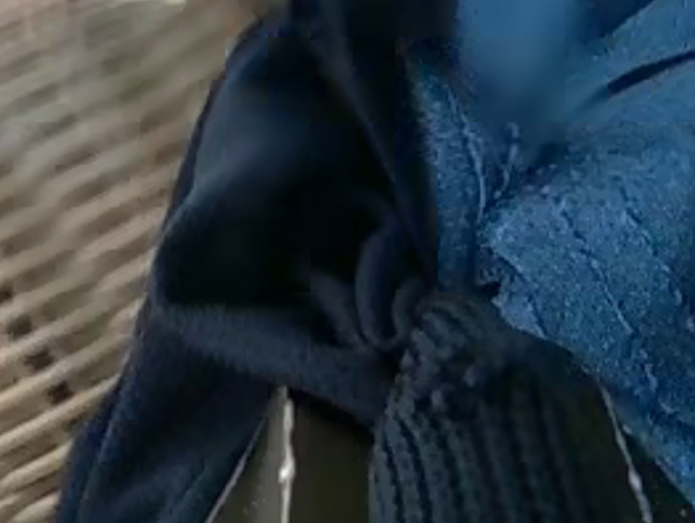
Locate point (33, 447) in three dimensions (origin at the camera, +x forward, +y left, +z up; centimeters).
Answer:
(13.6, 4.2, -2.5)

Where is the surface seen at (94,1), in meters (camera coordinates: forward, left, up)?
(0.142, 0.035, 0.036)

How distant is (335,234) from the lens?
109 millimetres

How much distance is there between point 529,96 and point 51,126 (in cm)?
6.8

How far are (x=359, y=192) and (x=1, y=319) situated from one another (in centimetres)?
5.6

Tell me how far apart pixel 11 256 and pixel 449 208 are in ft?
0.208

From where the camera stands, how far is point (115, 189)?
14.1cm

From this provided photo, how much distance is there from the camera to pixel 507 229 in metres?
0.104

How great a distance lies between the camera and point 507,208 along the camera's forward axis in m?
0.105

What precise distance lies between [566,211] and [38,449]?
7.7cm

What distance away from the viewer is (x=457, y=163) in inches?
4.17

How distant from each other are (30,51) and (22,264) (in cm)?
2.9

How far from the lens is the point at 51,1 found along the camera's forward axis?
0.140 m

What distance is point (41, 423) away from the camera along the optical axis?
0.447 feet

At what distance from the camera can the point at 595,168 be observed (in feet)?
0.342

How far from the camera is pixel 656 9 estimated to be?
0.102 metres

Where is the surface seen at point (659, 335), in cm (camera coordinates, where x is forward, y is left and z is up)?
(10.5, -3.1, -0.7)
